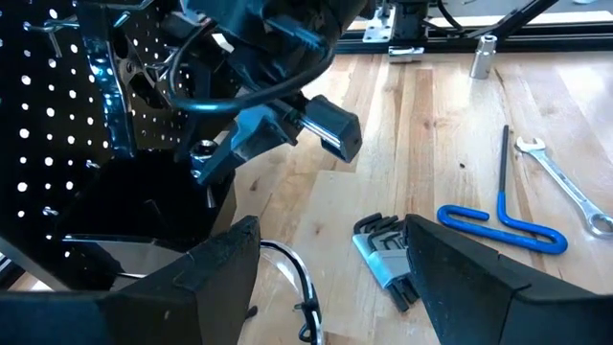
[request] Does the end effector have to travel left to line up with the slanting wrench at (533, 149)? True or false?
[reply] false
[request] The slanting wrench at (533, 149): how far in front of the fingers, along the direction the hand points in cm?
[reply] 24.2 cm
